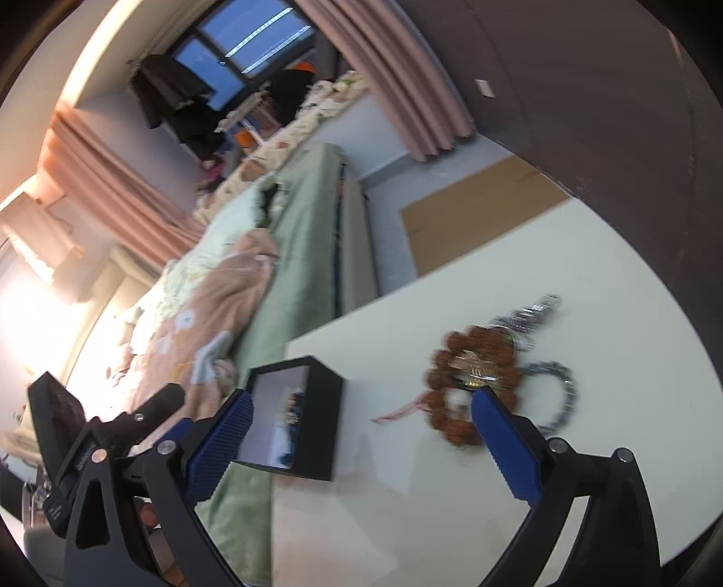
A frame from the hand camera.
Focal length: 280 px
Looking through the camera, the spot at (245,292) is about 22.9 inches away.
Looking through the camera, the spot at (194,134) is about 60.4 inches away.
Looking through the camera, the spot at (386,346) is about 11.8 inches away.
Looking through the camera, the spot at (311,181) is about 37.5 inches away.
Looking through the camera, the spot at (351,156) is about 61.1 inches away.
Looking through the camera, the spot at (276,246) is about 26.6 inches away.
